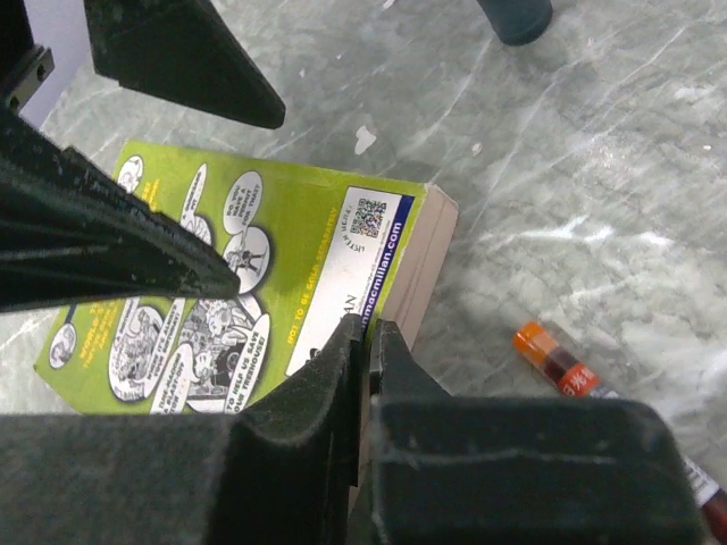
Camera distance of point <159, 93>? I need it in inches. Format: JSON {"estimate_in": 8.2}
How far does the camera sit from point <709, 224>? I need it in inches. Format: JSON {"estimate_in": 4.9}
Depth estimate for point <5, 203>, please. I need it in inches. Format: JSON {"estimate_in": 5.0}
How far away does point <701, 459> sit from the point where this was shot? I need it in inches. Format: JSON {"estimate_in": 4.4}
